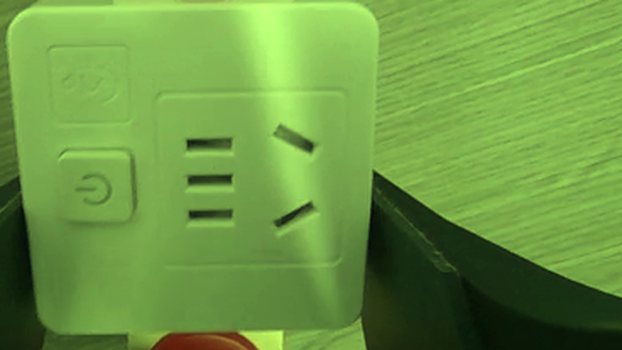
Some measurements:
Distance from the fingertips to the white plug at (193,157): four centimetres.
